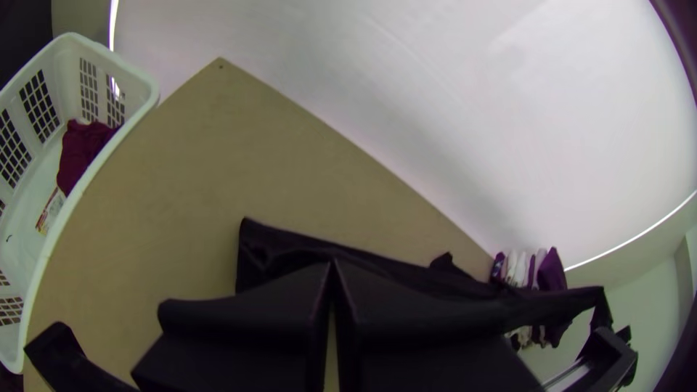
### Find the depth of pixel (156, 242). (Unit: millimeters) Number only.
248

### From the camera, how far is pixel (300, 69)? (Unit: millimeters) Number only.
445

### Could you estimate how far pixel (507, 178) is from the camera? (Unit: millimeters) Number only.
510

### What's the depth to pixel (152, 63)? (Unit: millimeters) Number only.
476

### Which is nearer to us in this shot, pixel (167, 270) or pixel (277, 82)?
pixel (167, 270)

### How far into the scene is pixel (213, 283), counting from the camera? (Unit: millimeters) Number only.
271

